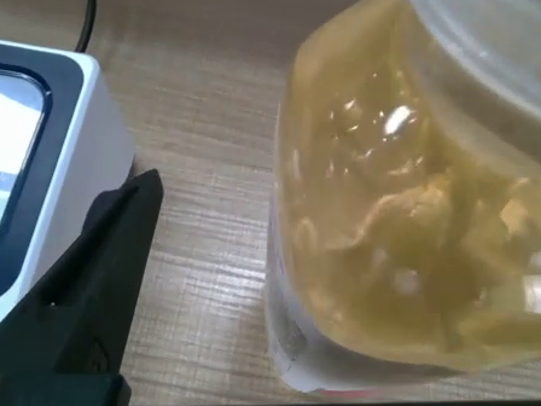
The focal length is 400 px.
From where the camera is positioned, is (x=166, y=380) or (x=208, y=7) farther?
(x=208, y=7)

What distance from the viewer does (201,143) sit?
21.8cm

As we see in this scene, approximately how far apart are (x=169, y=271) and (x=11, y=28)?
177mm

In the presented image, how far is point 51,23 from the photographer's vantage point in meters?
0.24

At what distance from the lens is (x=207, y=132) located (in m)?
0.22

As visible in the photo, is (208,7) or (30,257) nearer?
(30,257)

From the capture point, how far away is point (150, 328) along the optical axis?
172 mm

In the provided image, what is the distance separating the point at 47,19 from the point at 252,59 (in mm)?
126

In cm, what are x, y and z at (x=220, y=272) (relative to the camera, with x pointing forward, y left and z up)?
(18.7, 2.3, -3.3)

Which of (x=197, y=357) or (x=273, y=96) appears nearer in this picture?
(x=197, y=357)

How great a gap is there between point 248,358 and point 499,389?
11.8 centimetres

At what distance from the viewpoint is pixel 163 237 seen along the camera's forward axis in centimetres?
19.1

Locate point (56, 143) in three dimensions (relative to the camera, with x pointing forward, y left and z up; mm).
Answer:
(139, 75, 21)

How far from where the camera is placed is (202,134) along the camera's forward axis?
220 mm

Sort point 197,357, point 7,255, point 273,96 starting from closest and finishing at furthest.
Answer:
point 7,255, point 197,357, point 273,96

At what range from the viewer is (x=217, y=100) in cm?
23.2

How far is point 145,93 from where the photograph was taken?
22.7 centimetres

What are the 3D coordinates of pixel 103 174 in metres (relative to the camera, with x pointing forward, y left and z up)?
(0.169, 0.070, 0.012)

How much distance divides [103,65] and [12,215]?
0.442ft

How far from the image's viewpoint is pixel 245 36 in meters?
0.26

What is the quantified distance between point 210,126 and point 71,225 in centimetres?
10.1

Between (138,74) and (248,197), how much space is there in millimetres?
101

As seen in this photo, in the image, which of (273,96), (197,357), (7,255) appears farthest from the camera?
(273,96)
